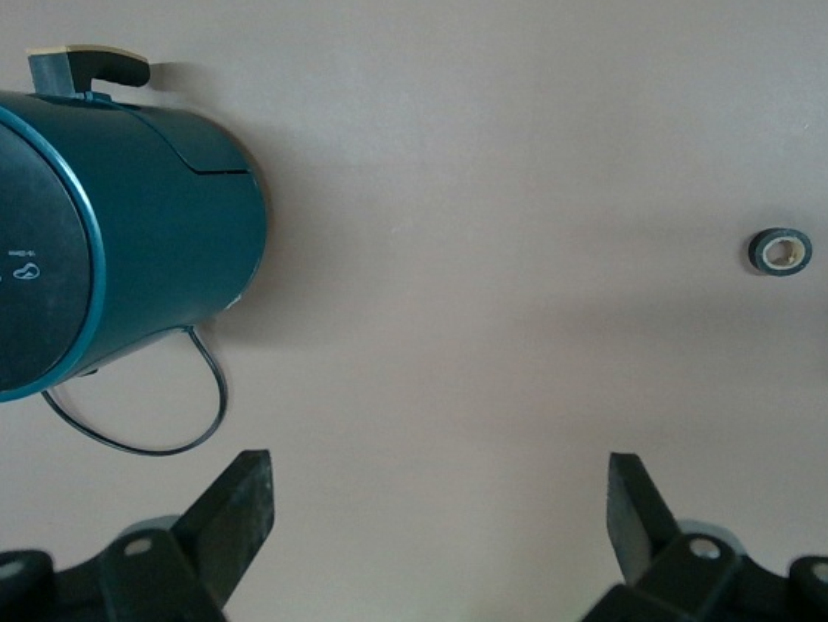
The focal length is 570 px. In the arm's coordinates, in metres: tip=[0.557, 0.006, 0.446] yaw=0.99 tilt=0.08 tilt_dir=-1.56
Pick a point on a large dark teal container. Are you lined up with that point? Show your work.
Large dark teal container: pixel (118, 254)
Spot straight below the gripper: (494, 277)
Offset right in the image ~ -0.251 m
Offset up in the image ~ 0.051 m
Image right, in the arm's axes = (cos(yaw), sin(yaw)) = (cos(0.99), sin(0.99)) = (0.549, 0.836)
Image up, in the arm's axes = (-sin(yaw), cos(yaw)) = (-0.836, 0.549)
Move = offset right * image right + offset up * image up = -0.251 * (0.549, 0.836) + 0.051 * (-0.836, 0.549) = (-0.180, -0.182) m
New position = tip + move = (0.557, 0.006) + (-0.180, -0.182) = (0.377, -0.176) m
Length of the move = sqrt((-0.180)**2 + (-0.182)**2) = 0.256 m
Lined up (within 0.02 m)? 0.256 >= 0.02, so no
